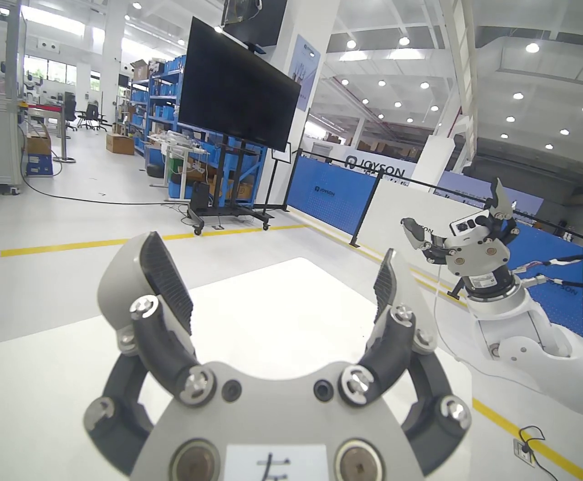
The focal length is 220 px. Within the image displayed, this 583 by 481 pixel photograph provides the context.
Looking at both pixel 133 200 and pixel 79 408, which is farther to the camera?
pixel 133 200

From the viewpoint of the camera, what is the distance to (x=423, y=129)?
588.6cm

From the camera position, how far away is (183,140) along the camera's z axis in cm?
296.1

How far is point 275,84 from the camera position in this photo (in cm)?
236.0

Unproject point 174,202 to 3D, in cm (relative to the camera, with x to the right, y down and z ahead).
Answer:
(-148.6, -51.2, 294.1)

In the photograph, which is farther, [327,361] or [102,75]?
[102,75]

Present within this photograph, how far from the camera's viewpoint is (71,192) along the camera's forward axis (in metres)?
2.40

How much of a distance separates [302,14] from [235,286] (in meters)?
3.88

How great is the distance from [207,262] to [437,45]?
5576mm

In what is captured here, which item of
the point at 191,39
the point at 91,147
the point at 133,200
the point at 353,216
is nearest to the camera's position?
the point at 191,39

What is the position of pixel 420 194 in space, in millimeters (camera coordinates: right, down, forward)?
(1764, -589, 2756)

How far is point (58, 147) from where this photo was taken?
388.4cm

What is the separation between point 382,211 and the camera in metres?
3.12

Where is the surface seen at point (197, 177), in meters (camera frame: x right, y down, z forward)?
(-1.243, -0.913, 3.153)

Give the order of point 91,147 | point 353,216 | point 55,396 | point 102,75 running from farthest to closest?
point 102,75
point 91,147
point 353,216
point 55,396

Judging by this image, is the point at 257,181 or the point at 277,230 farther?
the point at 257,181

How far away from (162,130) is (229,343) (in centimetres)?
571.2

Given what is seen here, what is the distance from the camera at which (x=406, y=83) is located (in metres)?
5.04

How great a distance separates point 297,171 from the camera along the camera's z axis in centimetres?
391.5

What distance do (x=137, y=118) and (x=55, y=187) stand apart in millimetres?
4219

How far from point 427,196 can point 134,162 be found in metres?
5.54

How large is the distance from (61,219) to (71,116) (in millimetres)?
5306

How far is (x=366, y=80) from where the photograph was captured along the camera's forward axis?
5624 millimetres
